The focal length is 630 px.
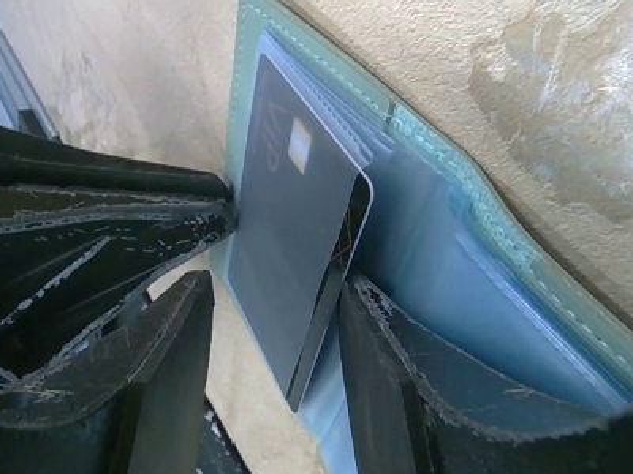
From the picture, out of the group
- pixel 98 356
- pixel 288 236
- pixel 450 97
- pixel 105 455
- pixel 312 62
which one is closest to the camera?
pixel 105 455

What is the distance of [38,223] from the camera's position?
15.2 cm

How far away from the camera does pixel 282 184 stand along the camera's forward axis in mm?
157

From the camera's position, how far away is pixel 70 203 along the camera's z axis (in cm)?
15.7

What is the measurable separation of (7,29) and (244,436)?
1.355 feet

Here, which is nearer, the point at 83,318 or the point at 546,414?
the point at 546,414

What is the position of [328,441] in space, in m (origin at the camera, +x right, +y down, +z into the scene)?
(0.003, 0.058, 0.179)

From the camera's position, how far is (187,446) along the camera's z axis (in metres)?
0.113

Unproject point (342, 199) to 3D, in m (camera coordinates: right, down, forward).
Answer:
(0.005, -0.008, 0.135)

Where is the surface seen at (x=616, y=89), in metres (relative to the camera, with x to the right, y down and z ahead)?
(0.043, -0.021, 0.091)

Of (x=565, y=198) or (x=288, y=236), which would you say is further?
(x=288, y=236)

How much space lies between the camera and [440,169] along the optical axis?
11.7 centimetres

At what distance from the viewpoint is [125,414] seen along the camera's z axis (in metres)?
0.071

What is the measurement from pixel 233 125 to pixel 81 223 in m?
0.051

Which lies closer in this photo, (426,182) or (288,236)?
(426,182)

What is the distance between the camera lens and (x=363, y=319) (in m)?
0.115

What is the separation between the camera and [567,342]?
102 mm

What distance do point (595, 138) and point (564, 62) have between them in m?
0.013

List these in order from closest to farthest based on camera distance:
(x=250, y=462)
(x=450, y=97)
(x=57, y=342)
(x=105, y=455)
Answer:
(x=105, y=455), (x=450, y=97), (x=57, y=342), (x=250, y=462)

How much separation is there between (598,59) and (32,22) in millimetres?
403

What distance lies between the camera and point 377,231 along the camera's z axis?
0.445 ft

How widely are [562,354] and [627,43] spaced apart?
48mm

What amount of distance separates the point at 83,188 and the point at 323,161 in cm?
7.1
